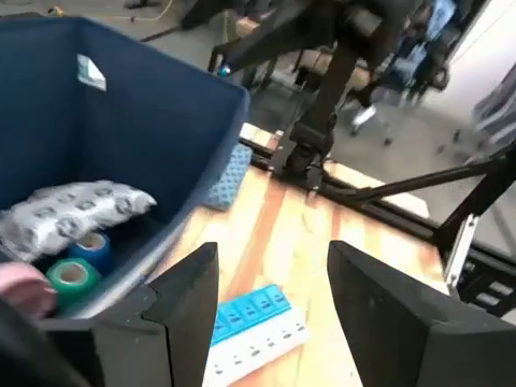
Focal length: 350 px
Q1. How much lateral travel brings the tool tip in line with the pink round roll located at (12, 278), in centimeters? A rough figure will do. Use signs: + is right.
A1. -24

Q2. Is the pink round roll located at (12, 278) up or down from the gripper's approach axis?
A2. down

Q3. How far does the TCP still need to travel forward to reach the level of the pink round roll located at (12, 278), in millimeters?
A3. 195

